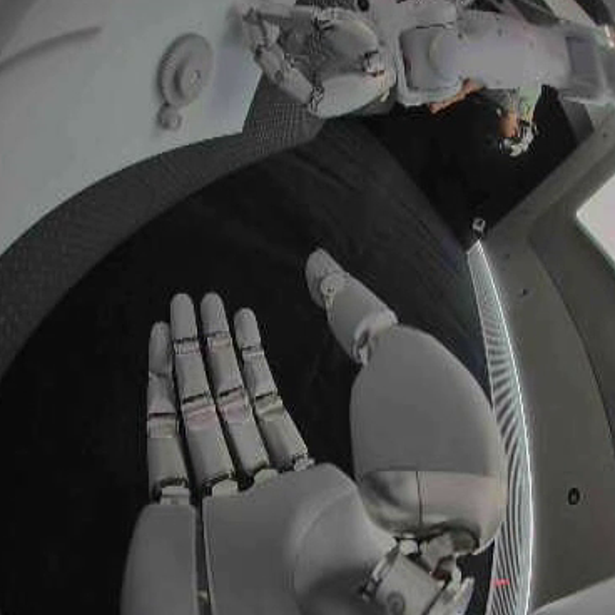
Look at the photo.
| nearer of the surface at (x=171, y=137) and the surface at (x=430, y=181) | the surface at (x=171, y=137) |
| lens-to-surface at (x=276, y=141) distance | 486 millimeters |
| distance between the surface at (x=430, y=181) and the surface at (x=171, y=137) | 3126 millimeters |
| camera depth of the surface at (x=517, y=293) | 1564 millimeters |
